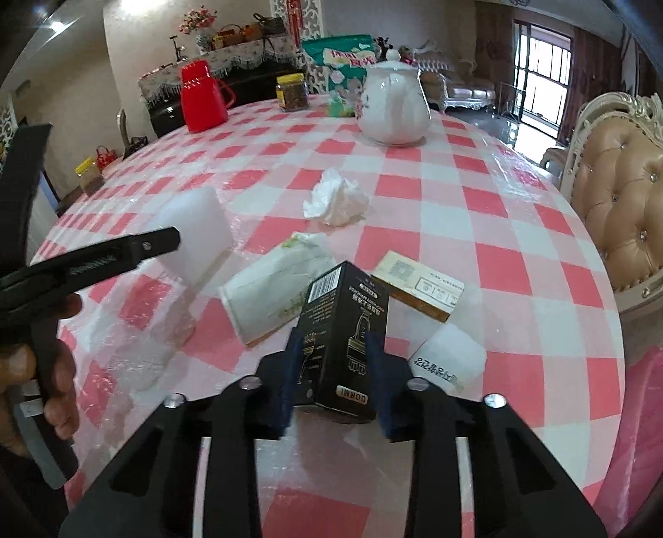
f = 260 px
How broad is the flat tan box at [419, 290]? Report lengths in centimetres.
3.3 centimetres
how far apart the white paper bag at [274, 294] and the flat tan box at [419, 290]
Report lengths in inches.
3.9 inches
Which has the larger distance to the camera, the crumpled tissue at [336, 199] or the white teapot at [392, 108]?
the white teapot
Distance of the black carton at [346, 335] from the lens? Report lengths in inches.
4.7 inches
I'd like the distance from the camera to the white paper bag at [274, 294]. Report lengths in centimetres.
16.0 centimetres
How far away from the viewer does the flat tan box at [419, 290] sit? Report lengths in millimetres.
174 millimetres
